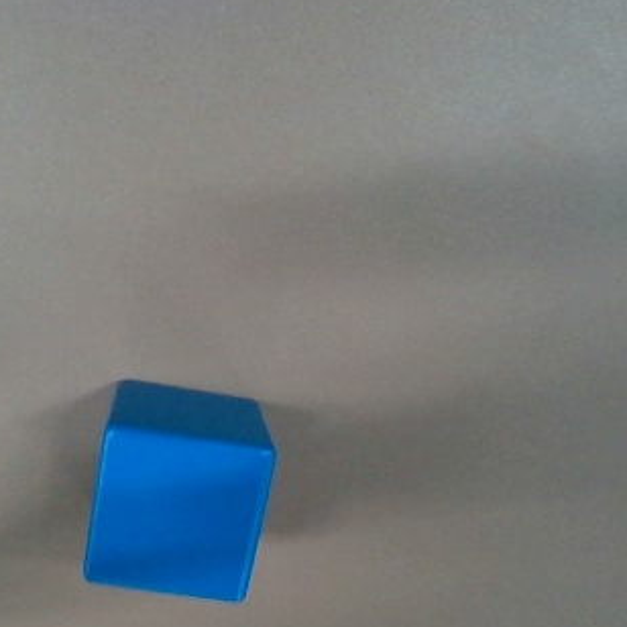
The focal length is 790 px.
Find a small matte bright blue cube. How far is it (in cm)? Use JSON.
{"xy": [186, 473], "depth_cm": 22.5}
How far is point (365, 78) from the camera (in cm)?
24.4
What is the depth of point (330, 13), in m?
0.24
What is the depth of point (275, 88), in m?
0.24
